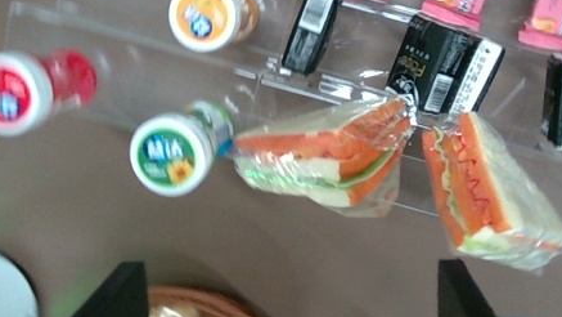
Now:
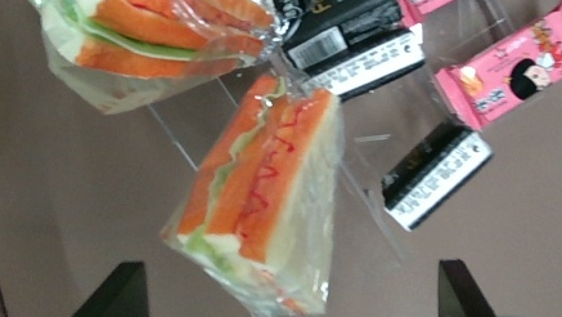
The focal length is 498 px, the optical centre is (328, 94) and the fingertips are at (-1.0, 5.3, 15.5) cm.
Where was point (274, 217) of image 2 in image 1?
[497, 202]
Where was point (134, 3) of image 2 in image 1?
[348, 157]
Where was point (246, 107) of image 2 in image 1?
[431, 158]
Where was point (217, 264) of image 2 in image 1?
[489, 249]
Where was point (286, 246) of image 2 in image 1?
[515, 212]
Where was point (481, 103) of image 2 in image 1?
out of view
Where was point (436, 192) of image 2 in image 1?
out of view
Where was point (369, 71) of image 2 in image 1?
[478, 81]
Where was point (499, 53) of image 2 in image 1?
out of view
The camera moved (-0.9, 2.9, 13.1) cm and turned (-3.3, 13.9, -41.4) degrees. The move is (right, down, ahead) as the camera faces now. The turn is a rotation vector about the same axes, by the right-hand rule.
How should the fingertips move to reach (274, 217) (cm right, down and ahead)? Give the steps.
Match in image 1: (497, 202)
Lens distortion: small
With the camera's turn undone = (497, 202) rotated by (3.3, -13.9, 41.4) degrees = (281, 212)
Disparity in x = 281 - 274 = 7 px, too small to triangulate
Estimated depth: about 19.7 cm
Right of the camera = (x - centre x) * depth / focal length = (274 - 328) * 19.7 / 498 = -2.1 cm
Down from the camera = (y - centre y) * depth / focal length = (217 - 94) * 19.7 / 498 = 4.9 cm
Offset = (right, down, depth) - fingertips = (-2.1, 4.9, 19.7) - (-1.0, 5.3, 15.5) = (-1.1, -0.4, 4.2) cm
If I closed now, would that point be between the fingertips? no
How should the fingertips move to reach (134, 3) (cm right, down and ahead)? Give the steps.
Match in image 1: (348, 157)
Lens distortion: small
With the camera's turn undone = (348, 157) rotated by (3.3, -13.9, 41.4) degrees = (198, 86)
Disparity in y = 86 - 3 = 83 px
Pixels from centre = 86 - 94 = -8 px
Depth = (focal length * move down - pixels from centre * move ahead) / disparity = (498 * 2.9 - (-8) * 13.1) / 83 = (1444.2 - (-104.8)) / 83 = 1549 / 83 = 18.7 cm
Right of the camera = (x - centre x) * depth / focal length = (134 - 328) * 18.7 / 498 = -7.3 cm
Down from the camera = (y - centre y) * depth / focal length = (3 - 94) * 18.7 / 498 = -3.4 cm
Offset = (right, down, depth) - fingertips = (-7.3, -3.4, 18.7) - (-1.0, 5.3, 15.5) = (-6.3, -8.7, 3.2) cm
If I closed now, would that point be between the fingertips? no
